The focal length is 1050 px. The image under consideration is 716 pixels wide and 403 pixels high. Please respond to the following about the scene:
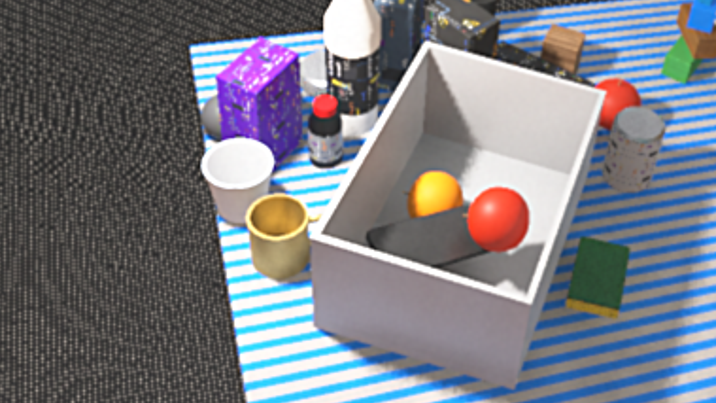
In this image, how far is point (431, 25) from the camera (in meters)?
1.513

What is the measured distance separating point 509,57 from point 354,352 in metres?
0.568

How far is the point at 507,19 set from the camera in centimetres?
175.8

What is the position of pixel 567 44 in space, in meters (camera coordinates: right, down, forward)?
(0.324, -0.244, 1.605)

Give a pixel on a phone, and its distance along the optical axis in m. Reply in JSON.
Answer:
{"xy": [427, 239], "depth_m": 1.338}

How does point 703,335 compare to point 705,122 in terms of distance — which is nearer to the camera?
point 703,335

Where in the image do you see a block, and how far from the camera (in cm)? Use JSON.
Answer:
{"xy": [698, 38], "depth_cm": 160.4}

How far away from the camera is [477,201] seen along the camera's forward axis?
131.2 centimetres

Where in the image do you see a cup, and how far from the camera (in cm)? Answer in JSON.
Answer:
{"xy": [237, 169], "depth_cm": 146.4}

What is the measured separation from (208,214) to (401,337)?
1.257 meters

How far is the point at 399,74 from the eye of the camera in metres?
1.602

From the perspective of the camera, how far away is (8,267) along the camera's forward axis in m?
2.374

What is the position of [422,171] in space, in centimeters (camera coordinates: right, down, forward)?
(9.1, -4.3, 151.2)

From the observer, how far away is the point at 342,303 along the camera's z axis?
1.278 metres

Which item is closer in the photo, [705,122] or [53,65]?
[705,122]

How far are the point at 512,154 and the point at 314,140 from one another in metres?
0.287

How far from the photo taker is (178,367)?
7.221 feet

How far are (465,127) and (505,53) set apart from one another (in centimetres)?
18.3

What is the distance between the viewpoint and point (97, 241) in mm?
2421

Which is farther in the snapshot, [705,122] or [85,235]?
[85,235]
